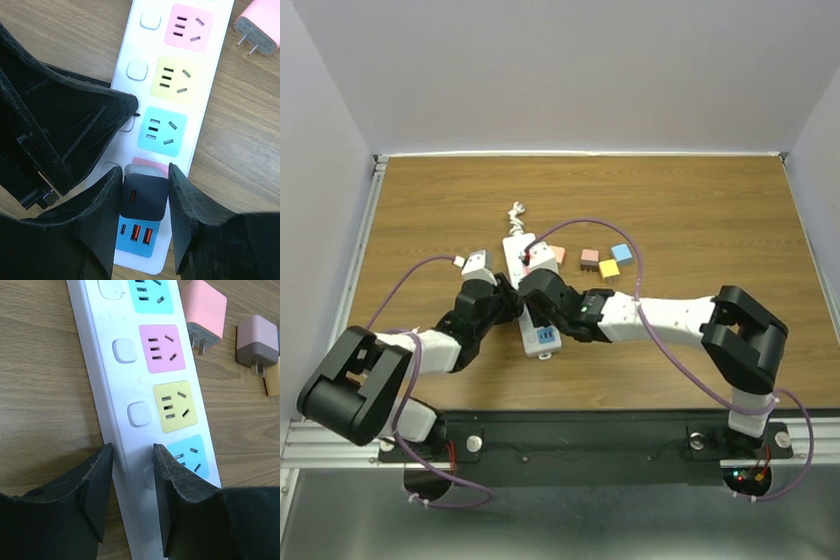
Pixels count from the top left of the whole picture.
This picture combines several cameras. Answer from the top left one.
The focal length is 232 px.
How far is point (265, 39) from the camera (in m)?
0.18
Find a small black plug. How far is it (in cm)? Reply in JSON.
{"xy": [142, 198], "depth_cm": 13.6}
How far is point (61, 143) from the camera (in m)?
0.13
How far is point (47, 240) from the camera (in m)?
0.05
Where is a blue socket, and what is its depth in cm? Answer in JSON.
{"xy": [162, 131], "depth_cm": 18.2}
